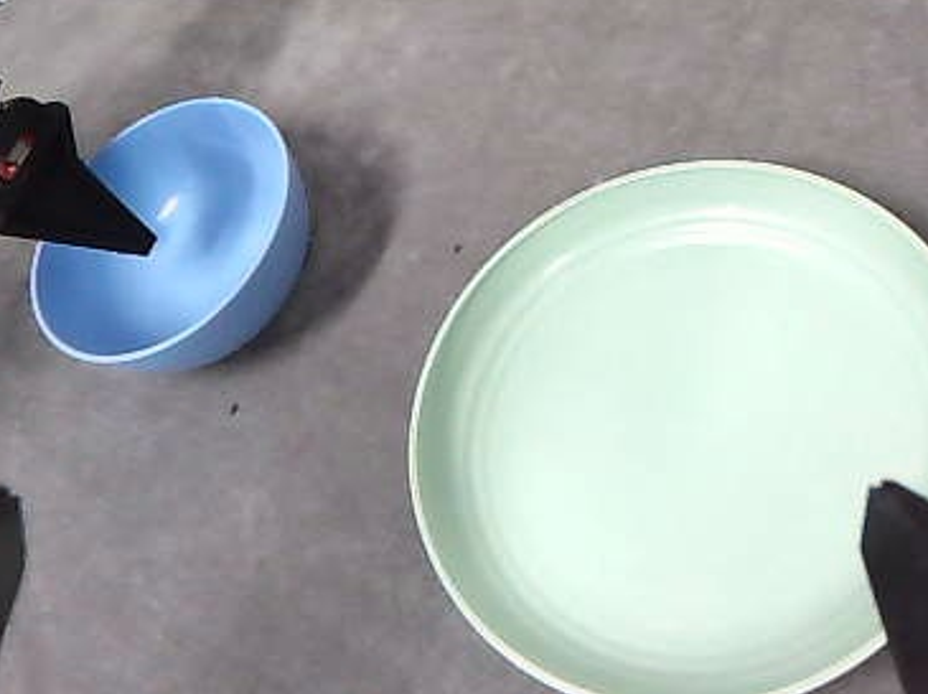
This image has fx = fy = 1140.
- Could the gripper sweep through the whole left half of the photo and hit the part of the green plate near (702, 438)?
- No.
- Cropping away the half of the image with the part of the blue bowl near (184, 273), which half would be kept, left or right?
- Right.
